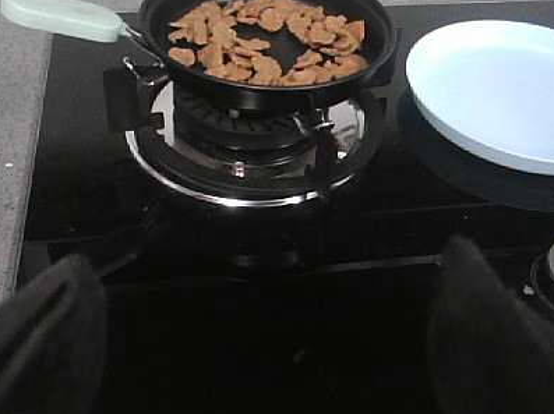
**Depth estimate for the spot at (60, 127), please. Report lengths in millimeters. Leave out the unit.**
477

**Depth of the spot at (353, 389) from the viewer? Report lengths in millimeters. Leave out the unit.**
345

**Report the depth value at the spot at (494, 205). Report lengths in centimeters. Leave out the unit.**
44

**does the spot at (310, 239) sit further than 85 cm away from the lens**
no

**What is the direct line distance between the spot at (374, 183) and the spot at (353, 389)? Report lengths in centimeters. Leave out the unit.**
15

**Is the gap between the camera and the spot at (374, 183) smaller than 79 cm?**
yes

